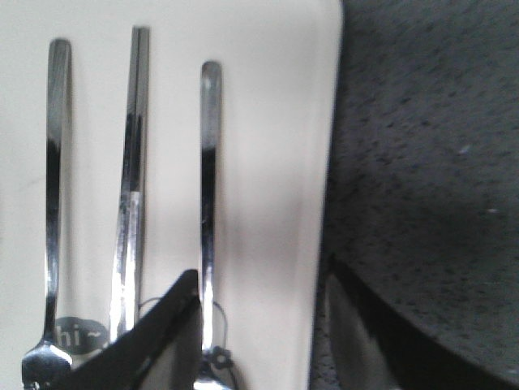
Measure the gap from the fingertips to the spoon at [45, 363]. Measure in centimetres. 12.8
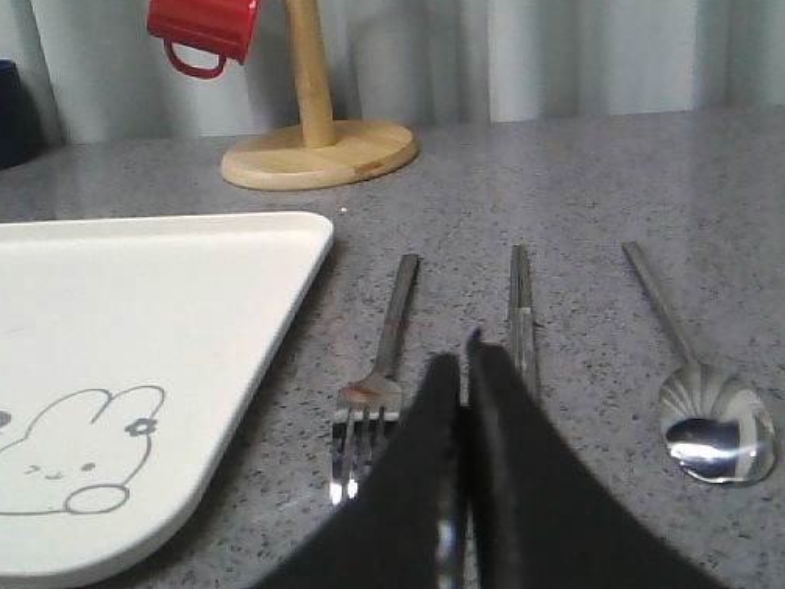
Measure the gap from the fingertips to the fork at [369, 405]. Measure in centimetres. 16.1
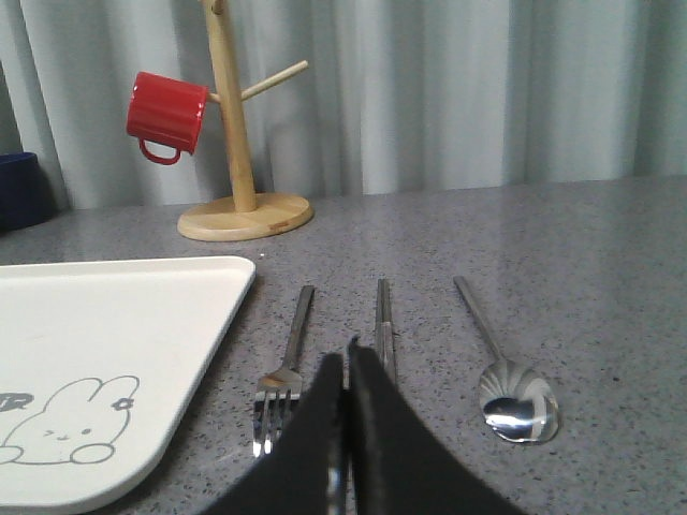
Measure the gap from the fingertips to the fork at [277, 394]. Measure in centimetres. 15.7
